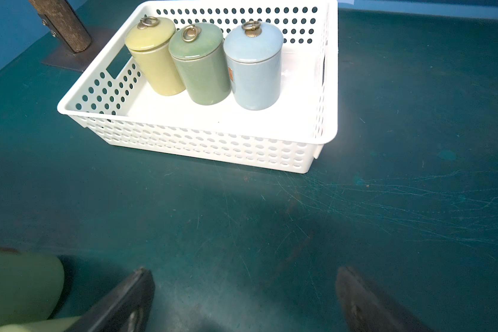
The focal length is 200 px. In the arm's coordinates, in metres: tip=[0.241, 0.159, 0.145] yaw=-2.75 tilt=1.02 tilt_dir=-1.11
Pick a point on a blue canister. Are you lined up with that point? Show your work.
Blue canister: at (254, 42)
Where the gripper would land if lowered vertically: (256, 295)
Error right in the picture ~ 0.011 m
Error up in the picture ~ 0.264 m
Picture right, in the arm's axes = (cos(yaw), sin(yaw)) = (cos(-2.75), sin(-2.75)) = (-0.924, -0.382)
Picture up, in the arm's axes = (-sin(yaw), cos(yaw)) = (0.382, -0.924)
Move = error right * picture right + error up * picture up = 0.011 * (-0.924, -0.382) + 0.264 * (0.382, -0.924) = (0.091, -0.248) m
Goal = tip + move = (0.241, 0.159) + (0.091, -0.248) = (0.332, -0.089) m
Distance to move = sqrt(0.091**2 + (-0.248)**2) = 0.264 m
Lined up (within 0.02 m)? 0.264 >= 0.02, so no
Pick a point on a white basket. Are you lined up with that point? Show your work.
White basket: at (275, 138)
Where the gripper would land if lowered vertically: (256, 295)
Error right in the picture ~ 0.030 m
Error up in the picture ~ 0.133 m
Picture right, in the arm's axes = (cos(yaw), sin(yaw)) = (cos(-2.75), sin(-2.75)) = (-0.924, -0.382)
Picture up, in the arm's axes = (-sin(yaw), cos(yaw)) = (0.382, -0.924)
Move = error right * picture right + error up * picture up = 0.030 * (-0.924, -0.382) + 0.133 * (0.382, -0.924) = (0.023, -0.134) m
Goal = tip + move = (0.241, 0.159) + (0.023, -0.134) = (0.264, 0.025) m
Distance to move = sqrt(0.023**2 + (-0.134)**2) = 0.136 m
Lined up (within 0.02 m)? 0.136 >= 0.02, so no
